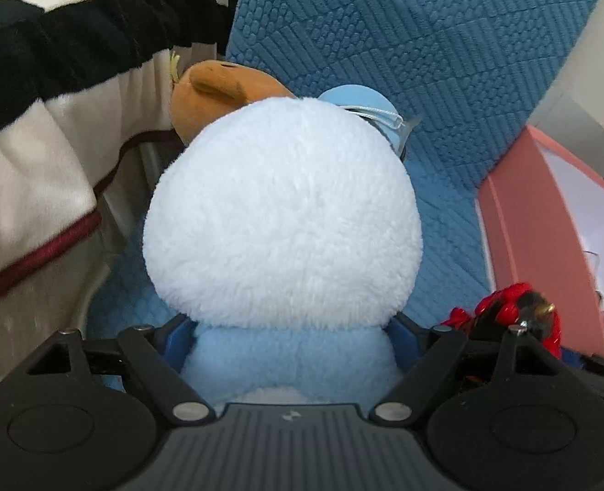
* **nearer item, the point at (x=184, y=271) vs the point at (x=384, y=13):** point at (x=184, y=271)
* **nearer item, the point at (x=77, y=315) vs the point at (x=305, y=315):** point at (x=305, y=315)
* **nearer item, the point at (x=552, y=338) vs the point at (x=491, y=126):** point at (x=552, y=338)
